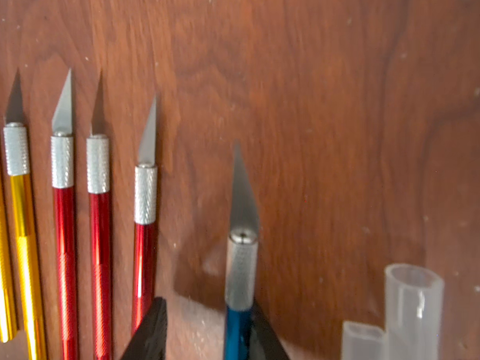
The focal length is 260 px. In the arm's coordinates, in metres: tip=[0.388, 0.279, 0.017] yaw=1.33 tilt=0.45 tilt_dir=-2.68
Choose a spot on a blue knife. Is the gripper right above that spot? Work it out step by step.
Blue knife: at (239, 278)
Where the gripper would land: (213, 299)
Error right in the image ≈ 0.011 m
Error up in the image ≈ 0.013 m
Image right, in the arm's axes = (cos(yaw), sin(yaw)) = (cos(1.33), sin(1.33)) = (0.238, 0.971)
Image up, in the arm's axes = (-sin(yaw), cos(yaw)) = (-0.971, 0.238)
Move = error right · image right + error up · image up = 0.011 · (0.238, 0.971) + 0.013 · (-0.971, 0.238) = (-0.010, 0.014) m
Goal = tip + move = (0.388, 0.279) + (-0.010, 0.014) = (0.378, 0.293) m
Length of the move = √((-0.010)² + 0.014²) = 0.017 m
Lined up (within 0.02 m)? 0.017 < 0.02, so yes
